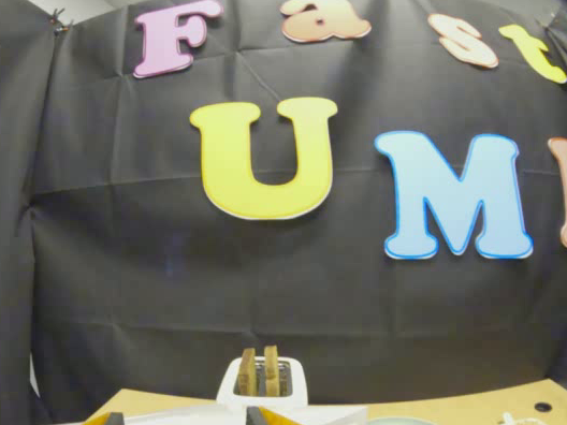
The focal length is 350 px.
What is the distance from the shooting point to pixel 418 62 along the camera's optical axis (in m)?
0.818

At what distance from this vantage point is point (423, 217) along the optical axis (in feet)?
2.474

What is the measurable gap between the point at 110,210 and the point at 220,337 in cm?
46.4

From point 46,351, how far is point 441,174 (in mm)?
1202

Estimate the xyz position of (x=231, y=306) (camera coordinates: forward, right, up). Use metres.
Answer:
(0.760, -0.116, -0.246)

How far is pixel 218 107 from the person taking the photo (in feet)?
2.725

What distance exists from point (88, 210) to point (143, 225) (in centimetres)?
17.1

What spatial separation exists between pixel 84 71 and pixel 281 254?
0.886 metres

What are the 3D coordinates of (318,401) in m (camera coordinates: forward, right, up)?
(0.714, 0.118, -0.501)

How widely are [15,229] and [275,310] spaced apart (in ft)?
2.376

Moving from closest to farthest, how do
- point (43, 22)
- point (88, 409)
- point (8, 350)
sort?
point (8, 350) < point (88, 409) < point (43, 22)

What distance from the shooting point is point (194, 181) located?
805 millimetres

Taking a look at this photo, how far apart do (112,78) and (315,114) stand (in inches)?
23.73

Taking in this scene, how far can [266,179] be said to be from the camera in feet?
2.631

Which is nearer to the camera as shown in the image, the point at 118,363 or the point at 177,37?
the point at 118,363

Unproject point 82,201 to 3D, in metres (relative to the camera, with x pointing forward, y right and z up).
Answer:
(0.797, -0.524, 0.050)

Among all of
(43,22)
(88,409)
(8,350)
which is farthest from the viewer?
(43,22)

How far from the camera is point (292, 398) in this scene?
44.2 centimetres

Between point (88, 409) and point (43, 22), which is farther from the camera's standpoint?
point (43, 22)

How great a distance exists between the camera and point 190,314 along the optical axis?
760mm

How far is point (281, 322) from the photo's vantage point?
749mm

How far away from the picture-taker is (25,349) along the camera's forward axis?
0.655m

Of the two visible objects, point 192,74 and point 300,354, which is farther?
point 192,74
